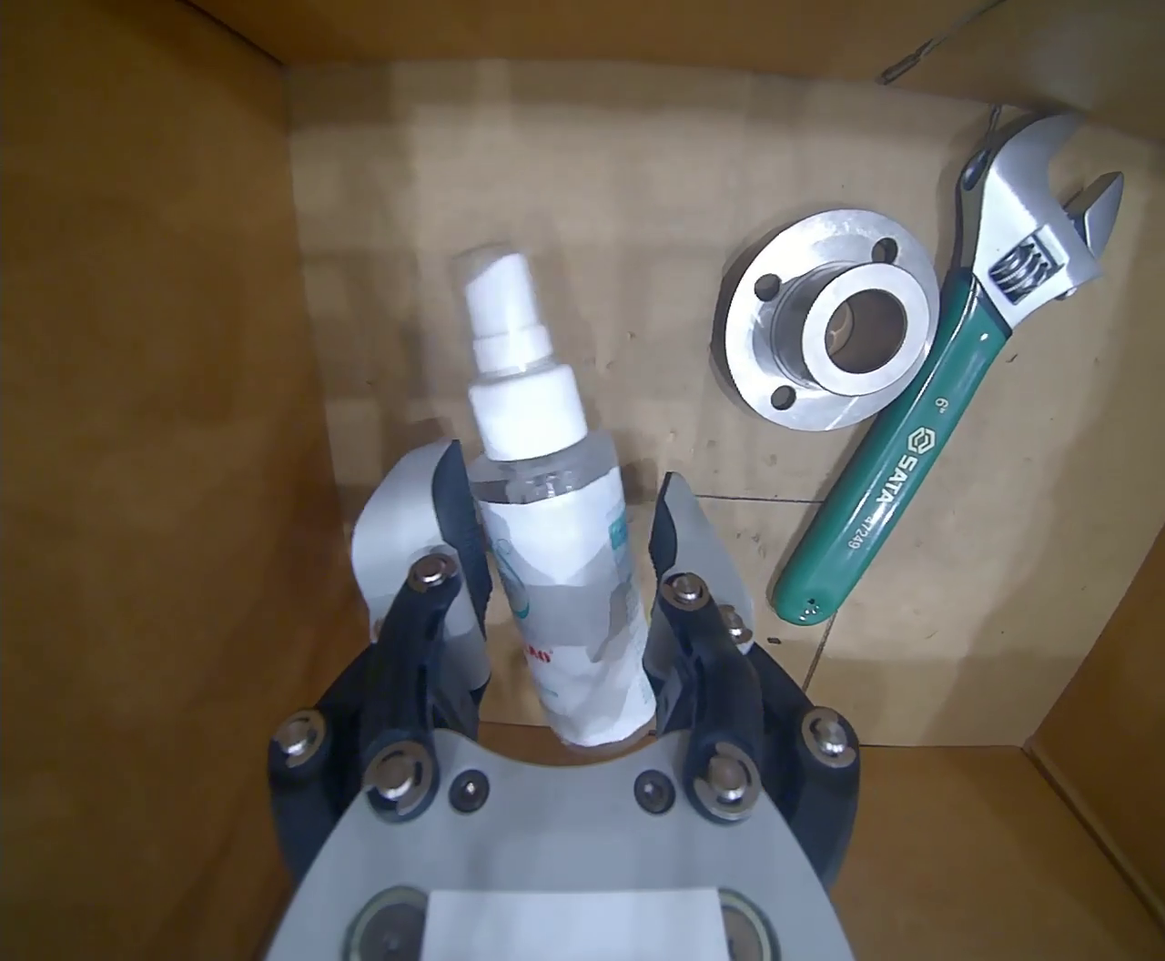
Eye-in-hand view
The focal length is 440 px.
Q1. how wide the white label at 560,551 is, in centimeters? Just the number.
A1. 3.5

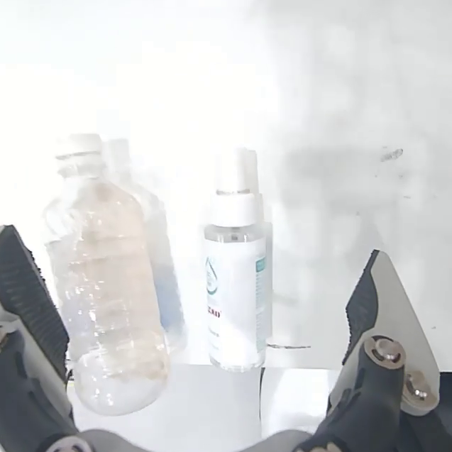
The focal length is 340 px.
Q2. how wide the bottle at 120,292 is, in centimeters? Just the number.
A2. 6.3

